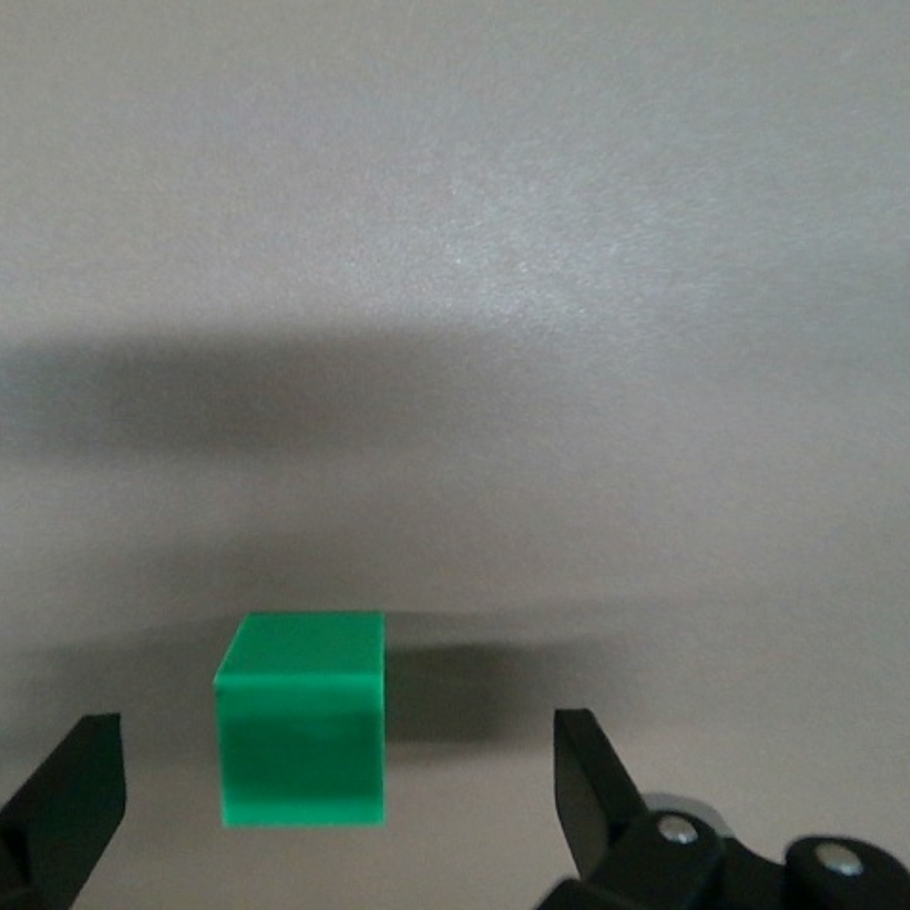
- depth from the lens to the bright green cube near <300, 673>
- 0.15 m.
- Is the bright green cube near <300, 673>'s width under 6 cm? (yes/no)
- Yes.
